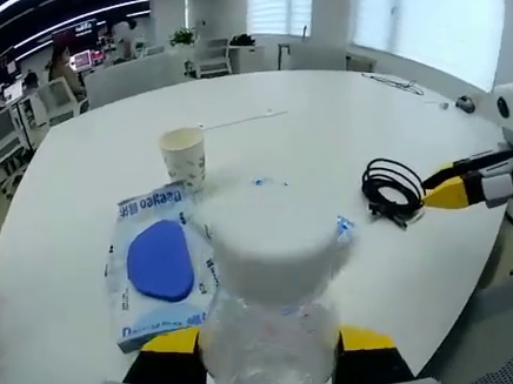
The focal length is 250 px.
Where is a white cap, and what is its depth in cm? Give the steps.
Position in the image: (274, 237)
Opposite edges: (213, 244), (337, 244)
Span in pixels = 337 − 213 = 124 px
Physical span ≈ 3.0 cm
Depth = focal length × physical span / span in pixels = 250 × 3.0 / 124 = 6.0 cm
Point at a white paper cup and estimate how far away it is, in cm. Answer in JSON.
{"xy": [190, 137], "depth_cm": 32.7}
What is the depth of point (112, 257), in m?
0.241
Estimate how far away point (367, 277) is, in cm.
25.5
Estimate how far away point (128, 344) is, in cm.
16.7
